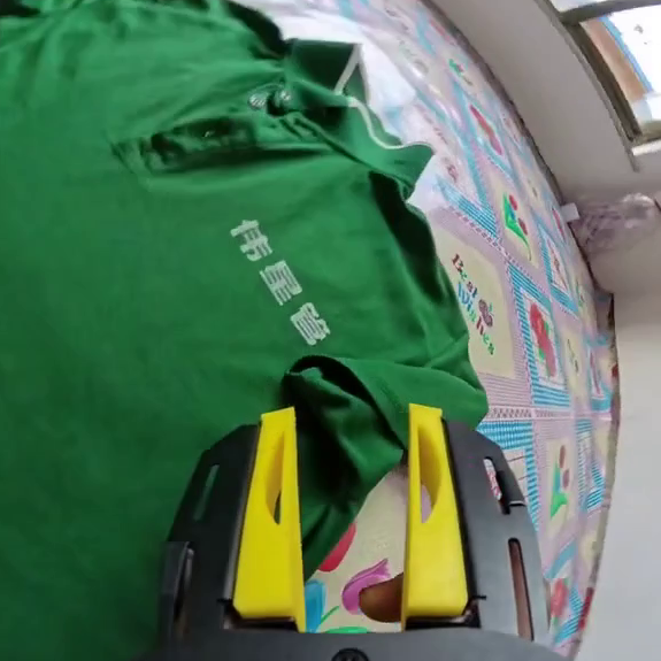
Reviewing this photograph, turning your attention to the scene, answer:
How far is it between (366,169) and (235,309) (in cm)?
19.7

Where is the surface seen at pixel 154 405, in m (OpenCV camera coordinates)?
(-0.092, 0.034, 0.152)

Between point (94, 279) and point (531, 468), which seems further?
point (531, 468)

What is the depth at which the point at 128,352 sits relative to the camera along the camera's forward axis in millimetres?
154

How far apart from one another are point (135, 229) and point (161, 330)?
0.065 metres

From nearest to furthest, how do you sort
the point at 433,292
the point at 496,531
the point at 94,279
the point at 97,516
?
1. the point at 496,531
2. the point at 97,516
3. the point at 94,279
4. the point at 433,292

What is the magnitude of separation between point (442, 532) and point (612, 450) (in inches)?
47.28

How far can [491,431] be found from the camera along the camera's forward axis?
0.349m

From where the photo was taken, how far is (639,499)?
0.586 metres

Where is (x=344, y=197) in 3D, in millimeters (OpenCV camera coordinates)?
(10, -119, 282)

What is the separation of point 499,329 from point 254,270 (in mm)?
353

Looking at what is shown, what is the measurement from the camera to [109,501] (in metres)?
0.123

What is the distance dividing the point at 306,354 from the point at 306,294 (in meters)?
0.044

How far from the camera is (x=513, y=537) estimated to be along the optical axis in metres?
0.058

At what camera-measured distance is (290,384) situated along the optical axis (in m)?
0.201

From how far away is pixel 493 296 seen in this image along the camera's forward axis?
433 millimetres

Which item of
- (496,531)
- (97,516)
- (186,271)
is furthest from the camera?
(186,271)

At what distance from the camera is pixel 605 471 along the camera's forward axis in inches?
28.82

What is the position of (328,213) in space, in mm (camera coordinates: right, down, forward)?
(-3, -98, 267)

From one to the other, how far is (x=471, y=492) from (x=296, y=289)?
0.186m

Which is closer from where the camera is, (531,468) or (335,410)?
(335,410)

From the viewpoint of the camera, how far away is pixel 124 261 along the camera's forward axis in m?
0.166

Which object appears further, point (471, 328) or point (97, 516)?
point (471, 328)
